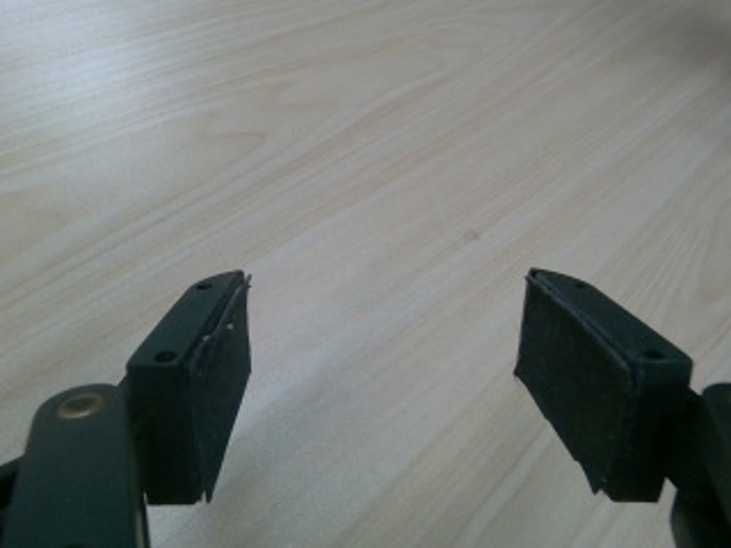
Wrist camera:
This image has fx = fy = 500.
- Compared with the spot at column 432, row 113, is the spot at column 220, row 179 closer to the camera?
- yes
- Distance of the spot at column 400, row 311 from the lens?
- It's 17 cm away.
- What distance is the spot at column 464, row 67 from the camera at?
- It's roughly 26 cm from the lens.
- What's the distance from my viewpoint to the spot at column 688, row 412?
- Around 7 cm.
